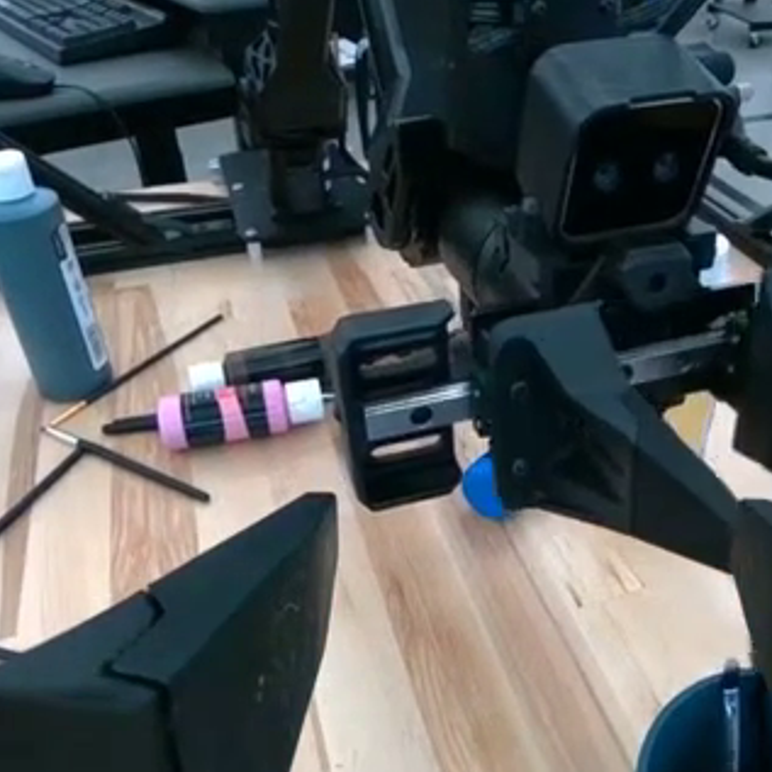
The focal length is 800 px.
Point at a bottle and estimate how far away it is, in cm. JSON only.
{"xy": [15, 215], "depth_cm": 45.8}
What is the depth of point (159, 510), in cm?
45.6
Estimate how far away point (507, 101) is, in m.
0.26
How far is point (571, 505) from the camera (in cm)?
21.4
